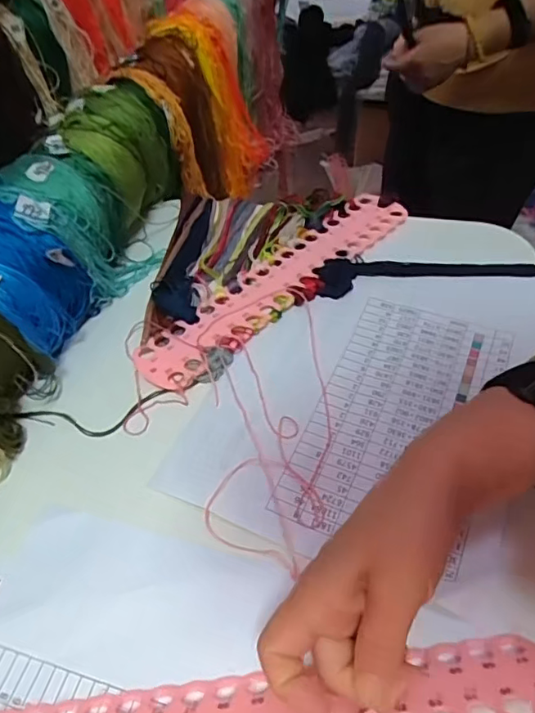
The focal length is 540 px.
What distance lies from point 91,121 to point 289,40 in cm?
91.5

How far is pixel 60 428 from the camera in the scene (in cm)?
37.8

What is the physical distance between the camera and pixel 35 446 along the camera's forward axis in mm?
369

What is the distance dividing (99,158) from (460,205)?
1.176 m

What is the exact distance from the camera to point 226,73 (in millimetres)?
593

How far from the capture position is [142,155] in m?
0.482

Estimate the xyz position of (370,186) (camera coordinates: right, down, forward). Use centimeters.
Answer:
(34.2, -56.6, 179.7)

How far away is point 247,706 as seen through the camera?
0.251 metres

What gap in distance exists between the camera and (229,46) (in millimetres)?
592

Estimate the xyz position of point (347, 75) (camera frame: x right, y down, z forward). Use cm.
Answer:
(18.2, -64.0, 122.7)

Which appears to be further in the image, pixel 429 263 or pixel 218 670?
pixel 429 263

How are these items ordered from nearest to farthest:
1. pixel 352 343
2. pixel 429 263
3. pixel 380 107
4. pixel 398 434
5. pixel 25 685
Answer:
pixel 25 685, pixel 398 434, pixel 352 343, pixel 429 263, pixel 380 107

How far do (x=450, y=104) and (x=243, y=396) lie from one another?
0.804m

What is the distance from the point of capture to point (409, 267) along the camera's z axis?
46.3cm

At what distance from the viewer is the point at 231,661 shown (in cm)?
27.9

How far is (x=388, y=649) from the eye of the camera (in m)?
0.221

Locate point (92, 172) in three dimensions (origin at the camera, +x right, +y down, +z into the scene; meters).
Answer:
(-0.140, -0.147, 0.432)

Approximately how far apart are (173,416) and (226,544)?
0.335 ft

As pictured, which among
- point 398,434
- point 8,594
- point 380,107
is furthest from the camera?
point 380,107

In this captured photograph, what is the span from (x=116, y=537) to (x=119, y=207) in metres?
0.273

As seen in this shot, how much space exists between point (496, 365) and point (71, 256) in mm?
322

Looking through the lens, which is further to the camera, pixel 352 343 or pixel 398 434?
pixel 352 343

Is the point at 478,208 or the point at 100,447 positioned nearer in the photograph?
the point at 100,447
